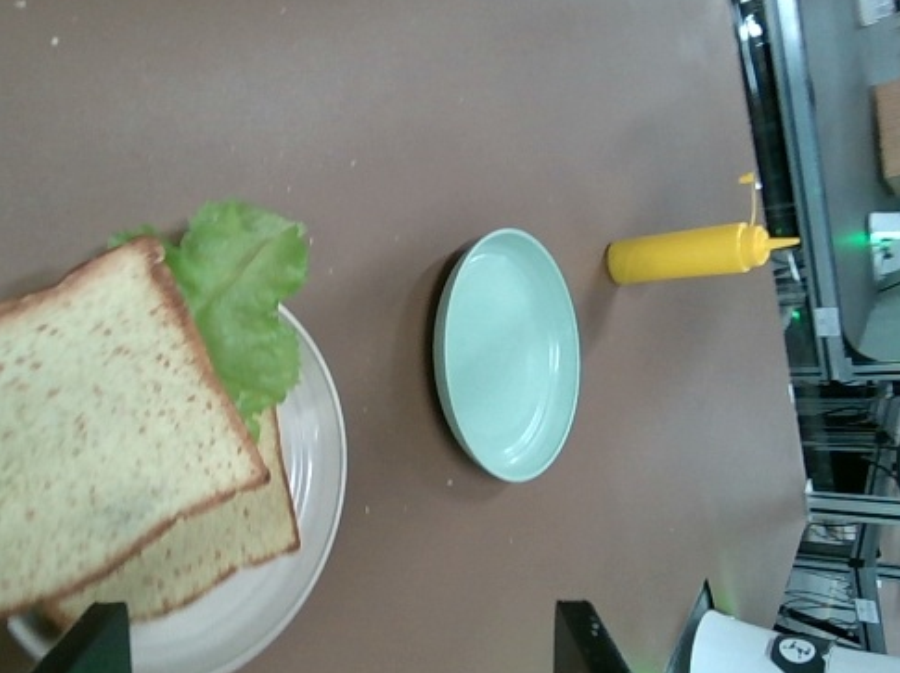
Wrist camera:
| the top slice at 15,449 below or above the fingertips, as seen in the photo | above |
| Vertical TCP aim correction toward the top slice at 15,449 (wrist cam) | up |
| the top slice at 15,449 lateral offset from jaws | 13.1 centimetres to the left |
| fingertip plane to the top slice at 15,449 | 10.7 centimetres |
